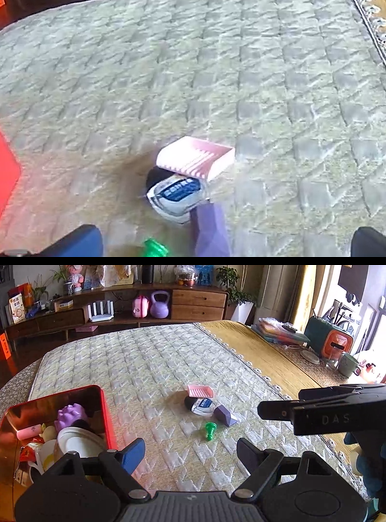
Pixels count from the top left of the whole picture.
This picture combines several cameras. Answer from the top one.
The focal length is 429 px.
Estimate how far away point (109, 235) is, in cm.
27.7
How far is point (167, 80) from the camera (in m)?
0.414
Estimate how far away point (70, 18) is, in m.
0.543
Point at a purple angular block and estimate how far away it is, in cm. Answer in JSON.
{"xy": [211, 233], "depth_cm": 25.2}
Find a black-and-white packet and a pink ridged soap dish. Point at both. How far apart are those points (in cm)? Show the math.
Black-and-white packet: pixel (176, 194), depth ~ 27.9 cm
Pink ridged soap dish: pixel (196, 159), depth ~ 30.2 cm
Gap in the image plane ~ 2.4 cm
Depth gap = 30.2 - 27.9 = 2.3 cm
Total distance = sqrt(gap in the image plane**2 + depth gap**2) = sqrt(2.4**2 + 2.3**2) = 3.3 cm
